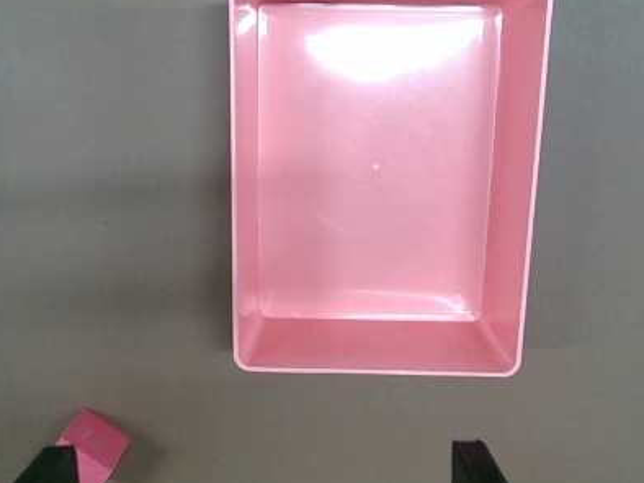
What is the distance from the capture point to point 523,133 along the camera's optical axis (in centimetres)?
51.5

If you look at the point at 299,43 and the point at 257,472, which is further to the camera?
the point at 257,472

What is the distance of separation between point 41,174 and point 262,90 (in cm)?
22.9

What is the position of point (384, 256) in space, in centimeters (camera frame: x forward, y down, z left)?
(61.8, 1.4, -6.1)

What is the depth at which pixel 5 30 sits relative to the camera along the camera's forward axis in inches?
22.34

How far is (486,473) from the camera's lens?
0.13 meters

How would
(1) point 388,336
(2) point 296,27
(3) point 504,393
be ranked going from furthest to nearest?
(3) point 504,393 > (1) point 388,336 > (2) point 296,27

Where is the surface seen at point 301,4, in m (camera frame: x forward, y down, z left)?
(0.559, -0.212, 0.018)

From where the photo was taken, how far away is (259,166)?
59.7cm

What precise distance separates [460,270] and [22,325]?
1.462ft

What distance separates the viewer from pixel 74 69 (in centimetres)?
57.6

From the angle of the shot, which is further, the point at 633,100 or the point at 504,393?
the point at 504,393

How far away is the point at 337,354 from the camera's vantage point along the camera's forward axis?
1.855 feet

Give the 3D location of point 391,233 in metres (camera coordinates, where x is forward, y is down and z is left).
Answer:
(0.612, -0.008, -0.067)

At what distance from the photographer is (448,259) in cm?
61.7

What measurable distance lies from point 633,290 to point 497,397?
0.17 meters

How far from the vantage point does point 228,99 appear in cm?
58.2

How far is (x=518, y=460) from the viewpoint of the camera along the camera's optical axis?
67.4 centimetres

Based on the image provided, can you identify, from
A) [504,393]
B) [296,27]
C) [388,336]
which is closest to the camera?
[296,27]

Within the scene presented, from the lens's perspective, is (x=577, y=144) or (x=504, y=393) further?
(x=504, y=393)

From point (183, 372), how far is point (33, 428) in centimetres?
17.9

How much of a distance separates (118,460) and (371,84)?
17.56 inches

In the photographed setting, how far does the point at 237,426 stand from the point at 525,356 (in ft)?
1.00
